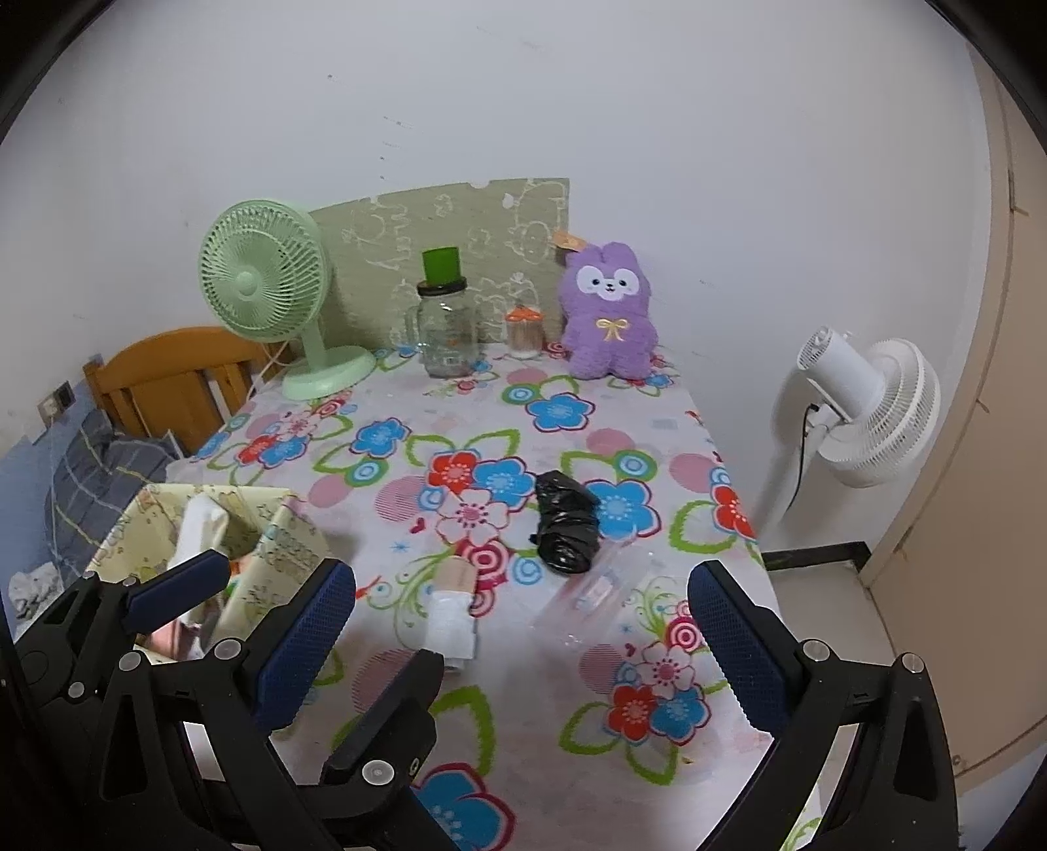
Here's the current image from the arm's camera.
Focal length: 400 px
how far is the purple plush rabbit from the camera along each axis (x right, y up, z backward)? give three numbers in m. [0.123, 0.185, -0.529]
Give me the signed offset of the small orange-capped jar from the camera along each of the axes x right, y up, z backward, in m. [0.008, 0.175, -0.603]
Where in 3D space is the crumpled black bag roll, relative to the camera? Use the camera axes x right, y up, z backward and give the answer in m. [0.035, -0.058, -0.305]
